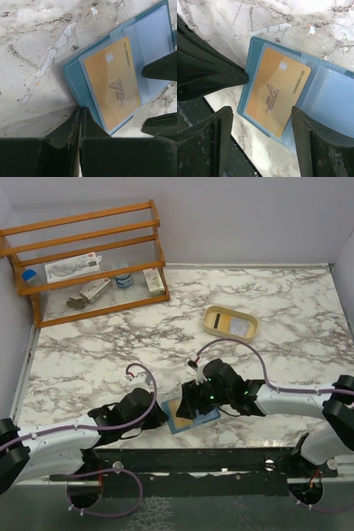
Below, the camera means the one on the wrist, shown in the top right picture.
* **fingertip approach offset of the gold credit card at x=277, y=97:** 22mm
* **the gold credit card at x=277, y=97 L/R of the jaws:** Right
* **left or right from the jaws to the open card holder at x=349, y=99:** Right
